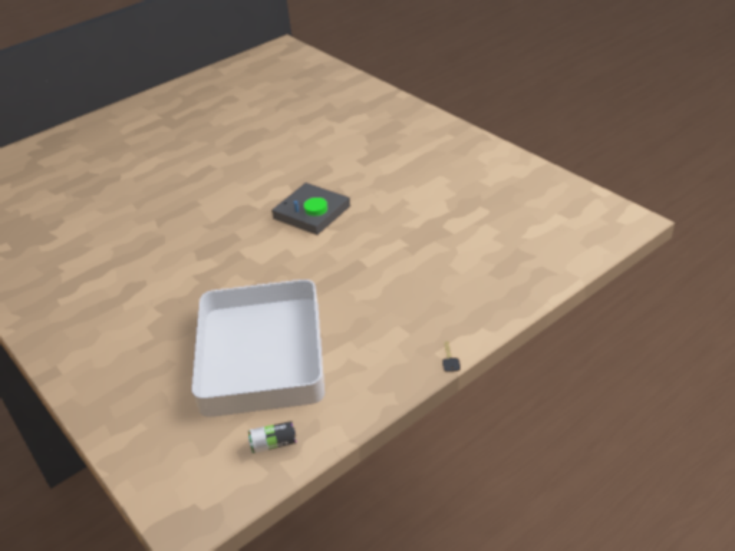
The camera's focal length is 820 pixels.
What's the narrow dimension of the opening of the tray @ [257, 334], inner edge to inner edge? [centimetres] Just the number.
14.7

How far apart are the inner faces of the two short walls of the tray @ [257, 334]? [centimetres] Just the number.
18.4

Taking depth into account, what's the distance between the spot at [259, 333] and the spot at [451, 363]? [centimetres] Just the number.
25.2

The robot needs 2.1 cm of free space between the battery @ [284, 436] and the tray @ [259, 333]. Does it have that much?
Yes

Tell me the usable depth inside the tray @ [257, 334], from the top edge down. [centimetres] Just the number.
3.3

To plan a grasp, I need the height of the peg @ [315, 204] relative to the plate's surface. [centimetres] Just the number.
1.0

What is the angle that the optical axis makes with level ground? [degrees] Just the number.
40

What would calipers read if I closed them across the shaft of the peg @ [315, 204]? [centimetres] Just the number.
3.4

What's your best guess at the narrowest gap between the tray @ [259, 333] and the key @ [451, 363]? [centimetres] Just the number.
14.4

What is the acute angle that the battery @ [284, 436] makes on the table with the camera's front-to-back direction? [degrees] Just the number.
81

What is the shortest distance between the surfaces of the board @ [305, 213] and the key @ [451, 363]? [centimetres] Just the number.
29.1

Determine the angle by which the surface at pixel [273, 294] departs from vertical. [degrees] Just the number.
1

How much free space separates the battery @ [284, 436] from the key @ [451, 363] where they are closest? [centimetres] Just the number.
19.3

